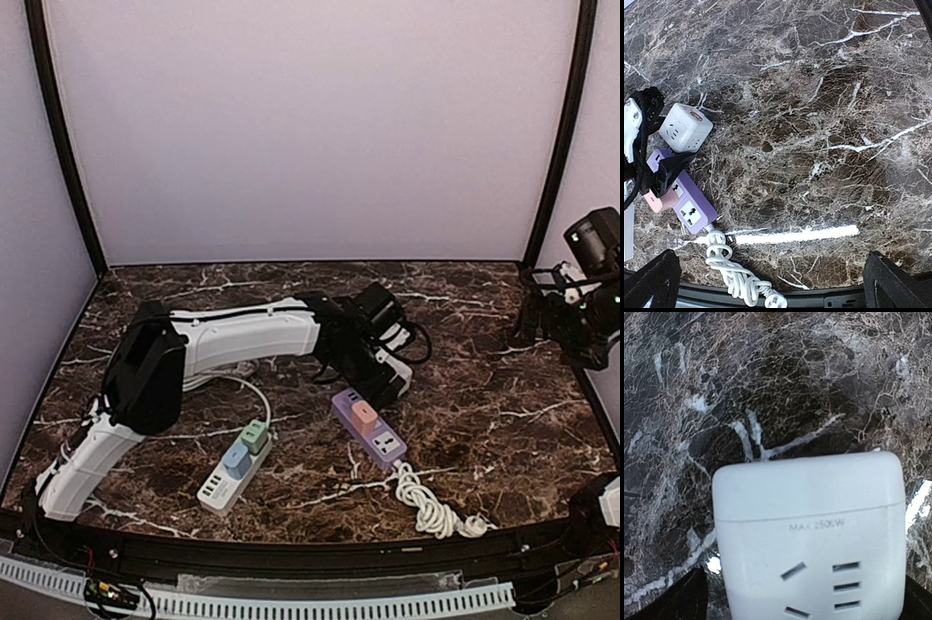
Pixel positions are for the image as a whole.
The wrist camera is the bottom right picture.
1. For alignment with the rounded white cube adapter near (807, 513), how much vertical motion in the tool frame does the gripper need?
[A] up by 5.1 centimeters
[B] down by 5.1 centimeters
A
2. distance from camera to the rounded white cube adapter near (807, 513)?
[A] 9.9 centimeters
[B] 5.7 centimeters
B
